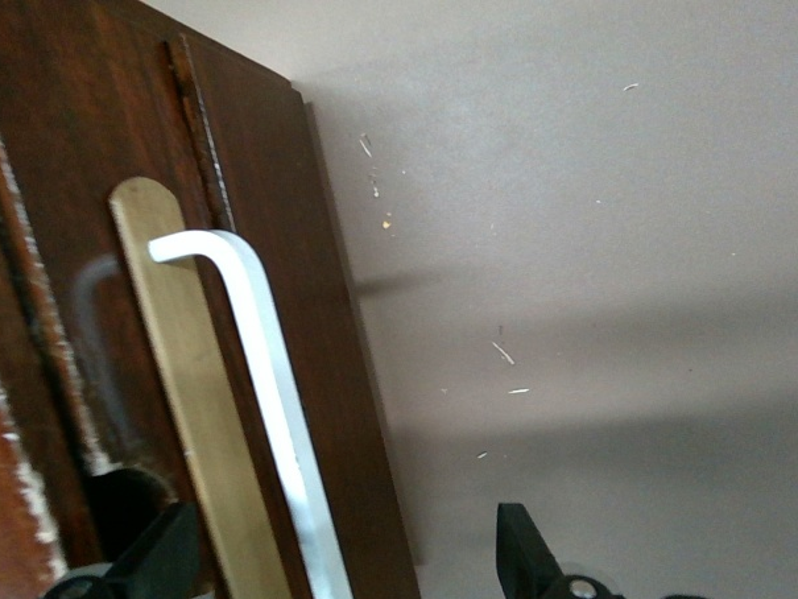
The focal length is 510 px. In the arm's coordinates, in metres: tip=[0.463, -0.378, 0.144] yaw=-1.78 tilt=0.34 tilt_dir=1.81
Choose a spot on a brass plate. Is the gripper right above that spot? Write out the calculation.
Brass plate: at (191, 421)
Going straight down, the gripper lands at: (439, 370)
Gap right in the picture ≈ -0.049 m
Gap up in the picture ≈ 0.032 m, after correcting for the viewing angle (in raw pixels, the point is below the landing spot)
Picture right, in the arm's axes = (cos(yaw), sin(yaw)) = (cos(-1.78), sin(-1.78)) = (-0.208, -0.978)
Picture up, in the arm's axes = (-sin(yaw), cos(yaw)) = (0.978, -0.208)
Move = gap right × picture right + gap up × picture up = -0.049 × (-0.208, -0.978) + 0.032 × (0.978, -0.208) = (0.041, 0.041) m
New position = tip + move = (0.463, -0.378) + (0.041, 0.041) = (0.504, -0.337) m
Distance to move = √(0.041² + 0.041²) = 0.058 m
Lined up (within 0.02 m)? 0.058 ≥ 0.02, so no
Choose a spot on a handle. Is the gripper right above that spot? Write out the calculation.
Handle: at (337, 581)
Going straight down, the gripper lands at: (439, 370)
Gap right in the picture ≈ -0.005 m
Gap up in the picture ≈ -0.028 m
Picture right, in the arm's axes = (cos(yaw), sin(yaw)) = (cos(-1.78), sin(-1.78)) = (-0.208, -0.978)
Picture up, in the arm's axes = (-sin(yaw), cos(yaw)) = (0.978, -0.208)
Move = gap right × picture right + gap up × picture up = -0.005 × (-0.208, -0.978) + (-0.028) × (0.978, -0.208) = (-0.026, 0.011) m
New position = tip + move = (0.463, -0.378) + (-0.026, 0.011) = (0.437, -0.367) m
Distance to move = √((-0.026)² + 0.011²) = 0.028 m
Lined up (within 0.02 m)? 0.028 ≥ 0.02, so no
